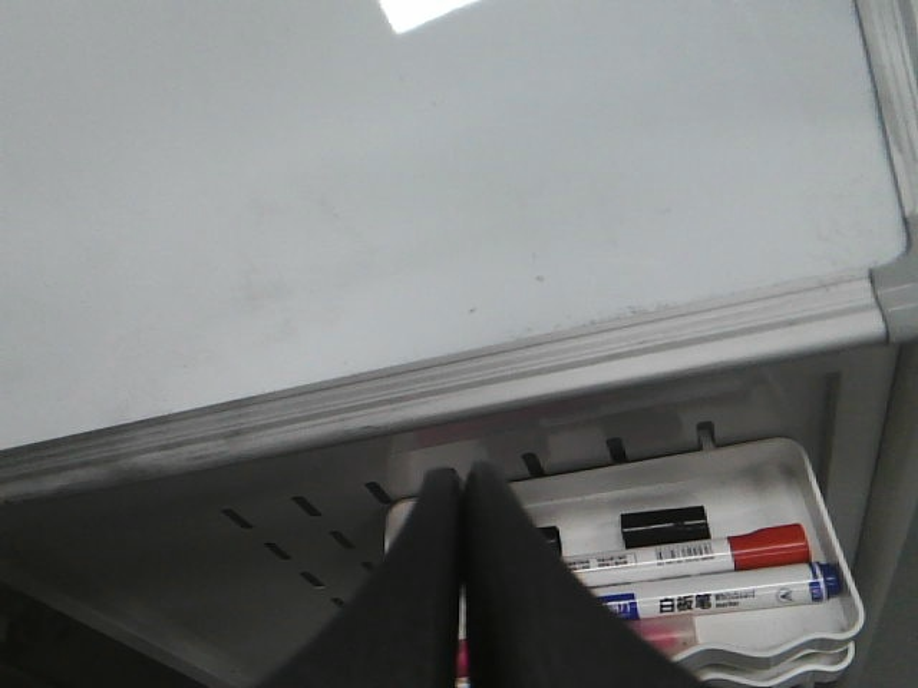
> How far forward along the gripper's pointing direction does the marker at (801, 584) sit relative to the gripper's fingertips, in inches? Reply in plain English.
Along where the gripper points, the separation between its tips and the marker at (801, 584) is 5.3 in.
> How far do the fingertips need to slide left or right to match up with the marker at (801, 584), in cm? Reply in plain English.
The off-center distance of the marker at (801, 584) from the gripper centerline is 14.0 cm to the right.
